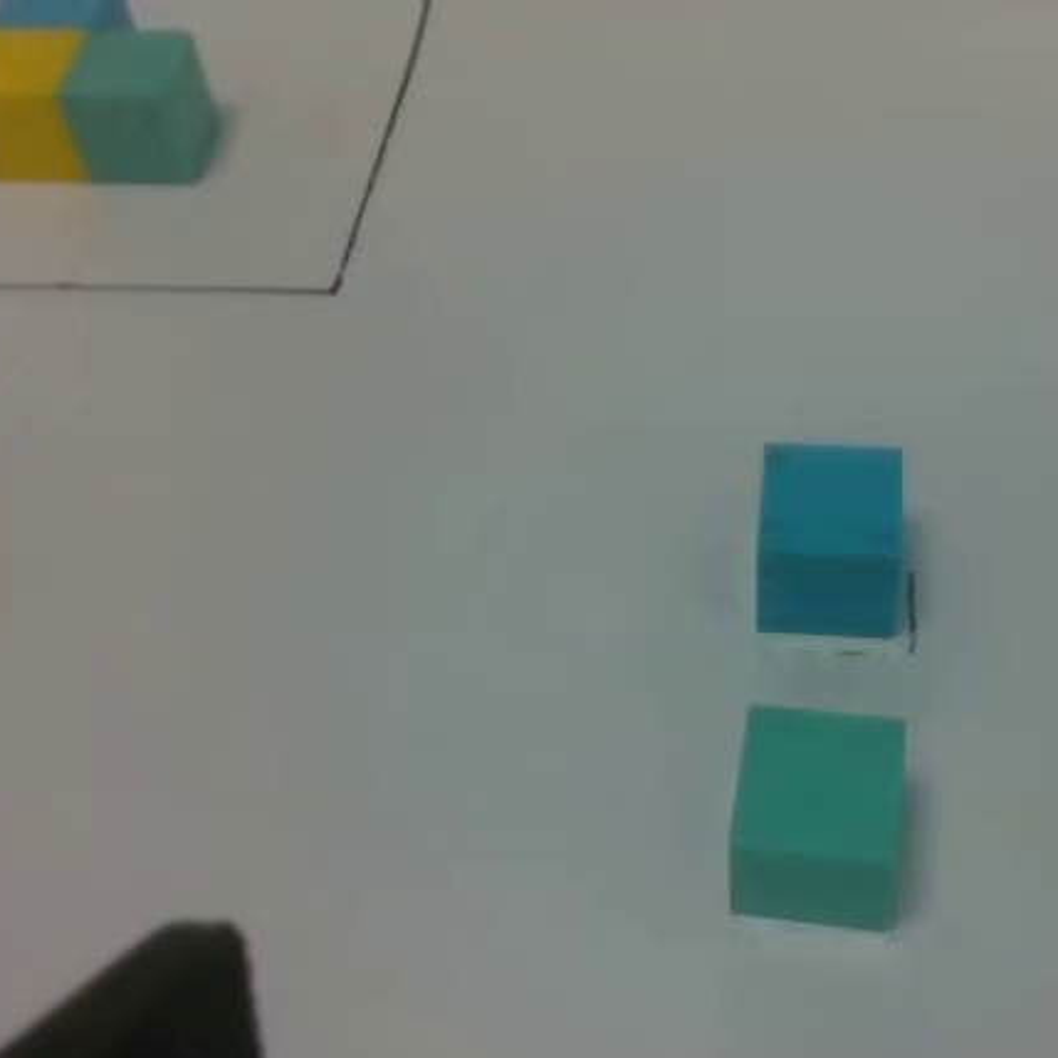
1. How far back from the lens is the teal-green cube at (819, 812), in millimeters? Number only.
367
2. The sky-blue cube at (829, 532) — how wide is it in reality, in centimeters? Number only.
4.0
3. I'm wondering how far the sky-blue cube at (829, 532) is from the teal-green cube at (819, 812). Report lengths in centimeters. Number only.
8.6
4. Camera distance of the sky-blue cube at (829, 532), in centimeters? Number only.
41.6
